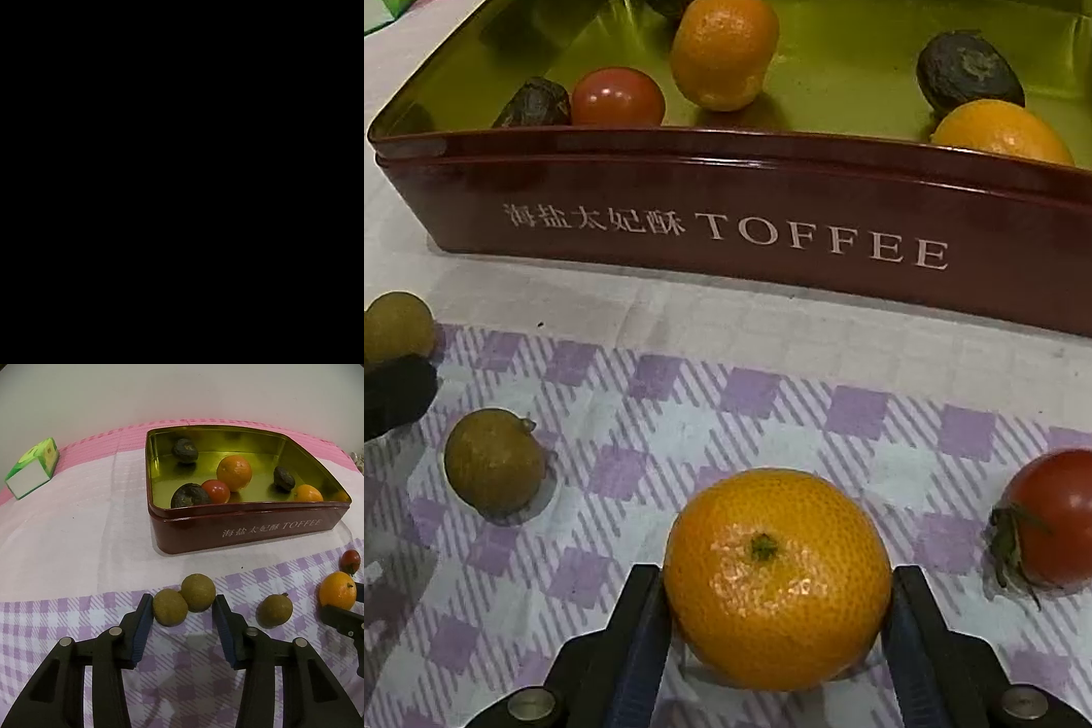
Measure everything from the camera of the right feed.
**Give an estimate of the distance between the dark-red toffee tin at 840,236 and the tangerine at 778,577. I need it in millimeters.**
81 millimetres

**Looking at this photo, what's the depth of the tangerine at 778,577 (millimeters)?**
101 millimetres

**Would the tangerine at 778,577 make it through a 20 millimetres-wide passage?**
no

